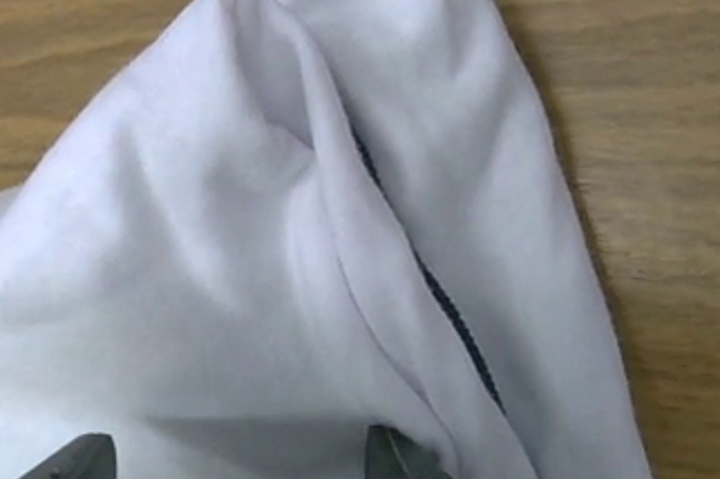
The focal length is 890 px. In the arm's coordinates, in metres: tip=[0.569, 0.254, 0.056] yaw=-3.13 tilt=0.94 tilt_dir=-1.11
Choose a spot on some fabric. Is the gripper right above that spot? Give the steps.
Fabric: at (229, 283)
Where the gripper would land: (269, 440)
Gap right in the picture ≈ -0.004 m
Gap up in the picture ≈ 0.028 m
Picture right, in the arm's axes = (cos(yaw), sin(yaw)) = (cos(-3.13), sin(-3.13)) = (-1.000, -0.012)
Picture up, in the arm's axes = (-sin(yaw), cos(yaw)) = (0.012, -1.000)
Move = gap right · picture right + gap up · picture up = -0.004 · (-1.000, -0.012) + 0.028 · (0.012, -1.000) = (0.004, -0.028) m
Target = tip + move = (0.569, 0.254) + (0.004, -0.028) = (0.573, 0.226) m
Length of the move = √(0.004² + (-0.028)²) = 0.028 m
Lined up (within 0.02 m)? 0.028 ≥ 0.02, so no
